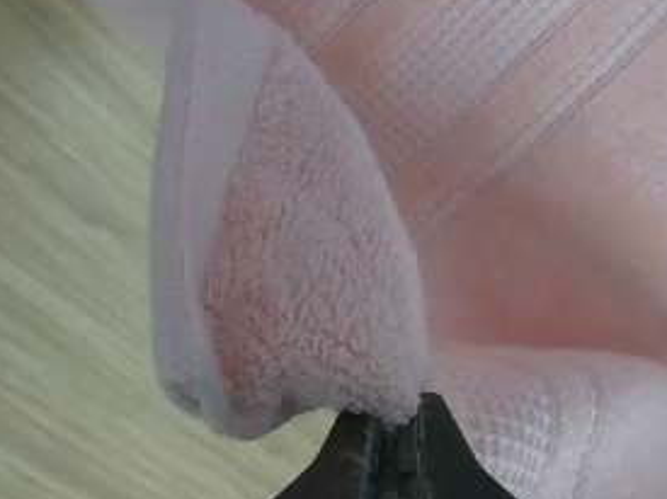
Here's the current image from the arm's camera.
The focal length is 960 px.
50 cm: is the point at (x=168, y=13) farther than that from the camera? Nope
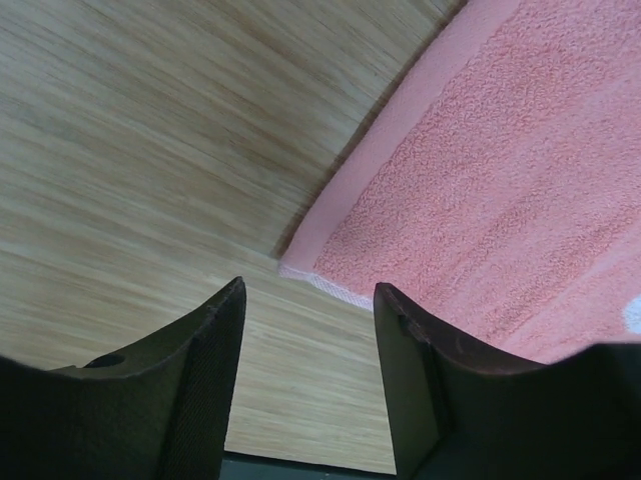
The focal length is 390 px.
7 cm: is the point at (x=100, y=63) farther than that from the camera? Yep
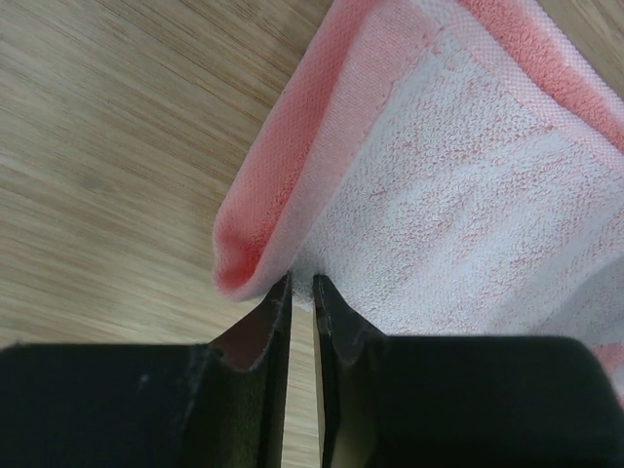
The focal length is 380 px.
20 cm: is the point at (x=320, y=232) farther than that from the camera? Nope
